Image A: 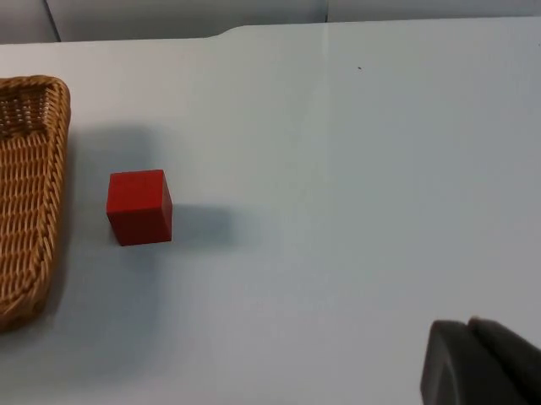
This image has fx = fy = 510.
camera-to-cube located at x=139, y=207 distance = 45.6 cm
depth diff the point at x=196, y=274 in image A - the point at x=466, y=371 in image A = 37.4 cm
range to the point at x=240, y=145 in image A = 58.3 cm
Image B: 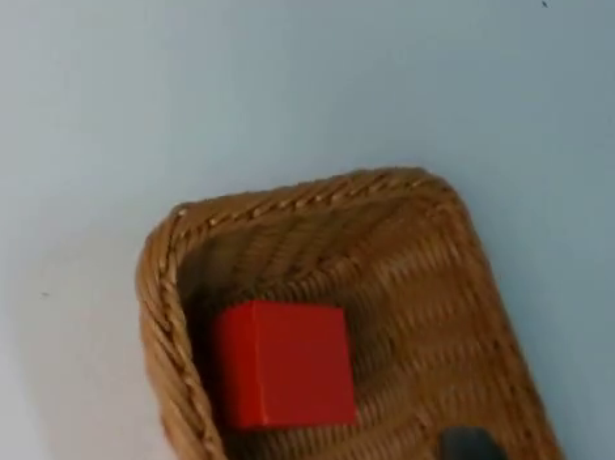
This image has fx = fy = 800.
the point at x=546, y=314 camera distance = 51.9 cm
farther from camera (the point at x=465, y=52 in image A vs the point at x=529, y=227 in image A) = the point at x=465, y=52 in image A
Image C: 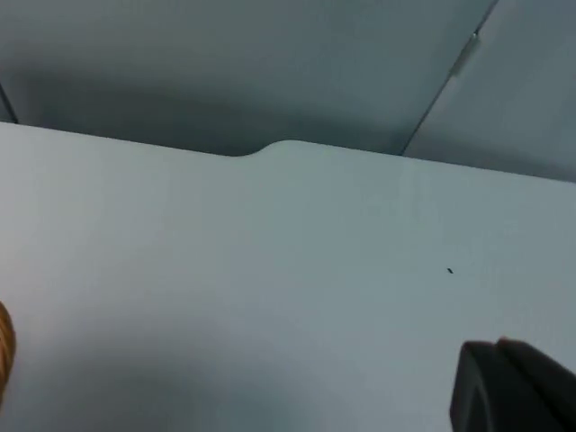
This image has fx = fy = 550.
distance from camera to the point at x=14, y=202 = 46.3 cm
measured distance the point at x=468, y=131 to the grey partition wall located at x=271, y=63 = 21.9 cm
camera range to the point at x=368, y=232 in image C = 50.2 cm
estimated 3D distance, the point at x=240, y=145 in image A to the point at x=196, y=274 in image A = 18.0 cm
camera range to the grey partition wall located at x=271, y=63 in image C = 48.4 cm
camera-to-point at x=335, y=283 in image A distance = 45.8 cm
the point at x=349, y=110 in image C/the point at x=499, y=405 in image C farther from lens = the point at x=349, y=110 in image C
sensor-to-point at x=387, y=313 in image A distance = 43.7 cm
